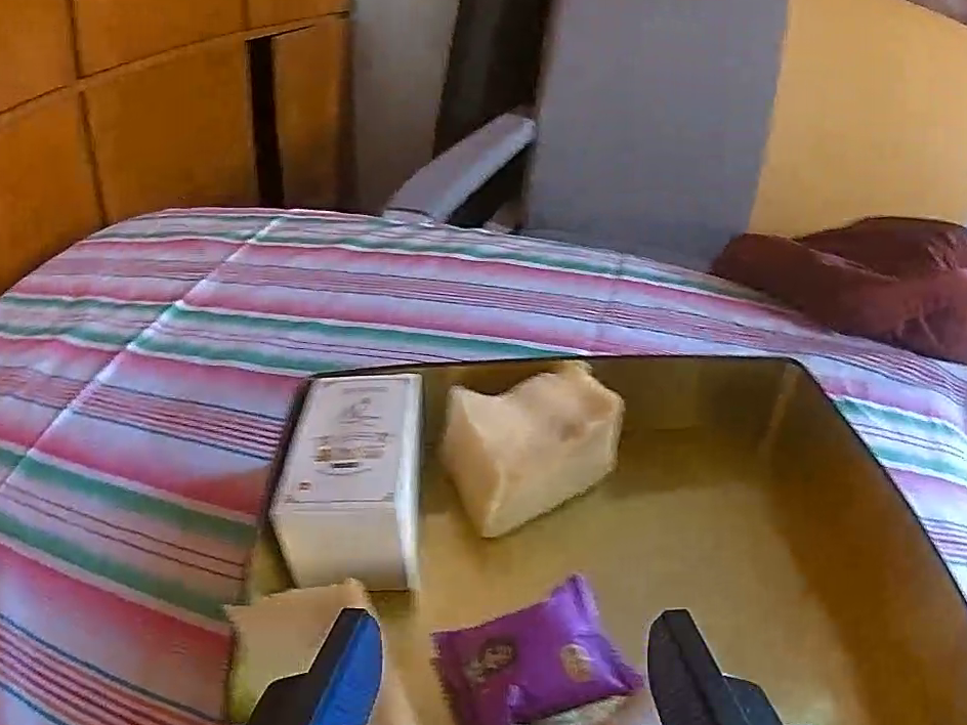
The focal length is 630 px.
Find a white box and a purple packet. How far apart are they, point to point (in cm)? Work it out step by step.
White box: at (348, 489), depth ≈ 23.8 cm
Purple packet: at (541, 660), depth ≈ 20.6 cm
Offset in the image plane ≈ 9.2 cm
Depth offset = 23.8 − 20.6 = 3.2 cm
Total distance = √(offset in the image plane² + depth offset²) = √(9.2² + 3.2²) = 9.7 cm
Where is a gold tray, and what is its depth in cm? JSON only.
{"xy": [746, 508], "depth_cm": 31.0}
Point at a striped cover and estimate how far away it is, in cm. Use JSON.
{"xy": [29, 531], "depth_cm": 26.8}
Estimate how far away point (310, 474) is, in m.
0.24
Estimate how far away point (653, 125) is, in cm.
88.3
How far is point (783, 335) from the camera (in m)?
0.44
